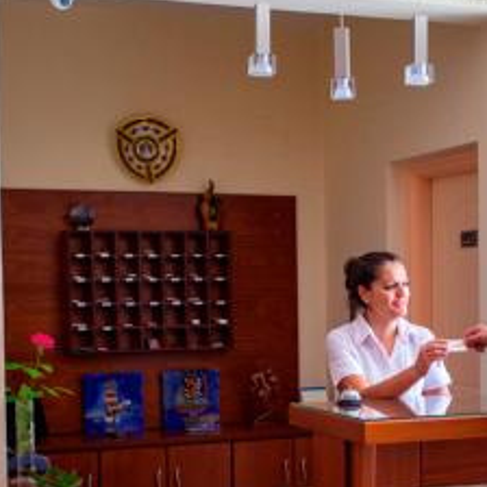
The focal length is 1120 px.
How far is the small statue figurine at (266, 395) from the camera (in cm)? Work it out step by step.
Endpoints: (263, 368), (266, 421)
Real size ≈ 30.0 cm
Size in the image = √((266 - 263)² + (421 - 368)²) = 53 px
Distance = focal length × real size / size in the image = 1120 × 30.0 / 53 = 634.0 cm
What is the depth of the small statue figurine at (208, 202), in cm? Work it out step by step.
Endpoints: (210, 179), (210, 230)
Real size ≈ 28.5 cm
Size in the image = 230 - 179 = 51 px
Distance = focal length × real size / size in the image = 1120 × 28.5 / 51 = 625.9 cm
